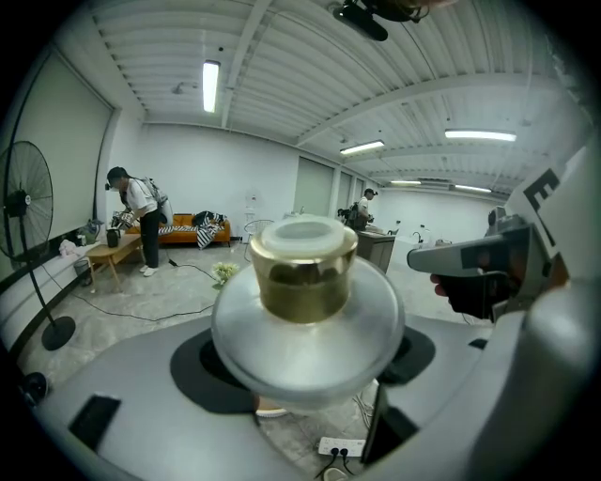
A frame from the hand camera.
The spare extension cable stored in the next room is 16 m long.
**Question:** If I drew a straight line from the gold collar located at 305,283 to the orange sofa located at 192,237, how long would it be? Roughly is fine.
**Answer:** It's about 3.1 meters.

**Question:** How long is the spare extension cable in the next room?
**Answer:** 16 m

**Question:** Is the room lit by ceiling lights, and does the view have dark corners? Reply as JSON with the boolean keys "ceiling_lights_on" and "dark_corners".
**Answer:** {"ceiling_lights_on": true, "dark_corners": true}

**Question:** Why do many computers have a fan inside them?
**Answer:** The fan moves air through the computer to carry heat away from parts such as the processor.

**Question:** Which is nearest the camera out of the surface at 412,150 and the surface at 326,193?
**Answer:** That's the surface at 412,150.

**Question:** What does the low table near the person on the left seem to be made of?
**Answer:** Light-coloured wood

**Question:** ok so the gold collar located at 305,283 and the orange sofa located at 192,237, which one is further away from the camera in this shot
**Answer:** The orange sofa lies farther out.

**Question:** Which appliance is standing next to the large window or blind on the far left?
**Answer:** A black pedestal fan stands next to it.

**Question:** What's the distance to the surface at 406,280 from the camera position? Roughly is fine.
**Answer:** 2.1 meters from the camera.

